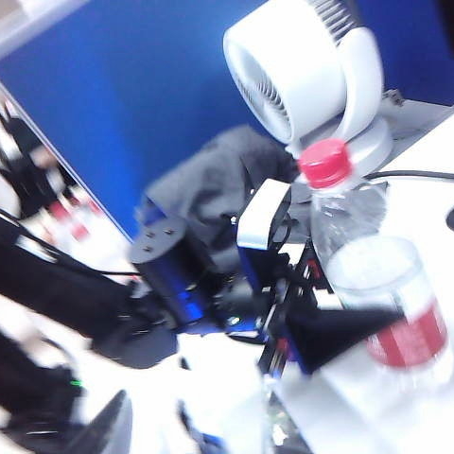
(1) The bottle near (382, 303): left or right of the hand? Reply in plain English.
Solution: Right, as far as I can tell.
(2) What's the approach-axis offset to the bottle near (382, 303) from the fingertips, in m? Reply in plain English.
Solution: 0.140 m forward.
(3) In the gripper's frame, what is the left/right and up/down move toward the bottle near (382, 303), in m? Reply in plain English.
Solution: You'd move 0.096 m right and 0.097 m down.
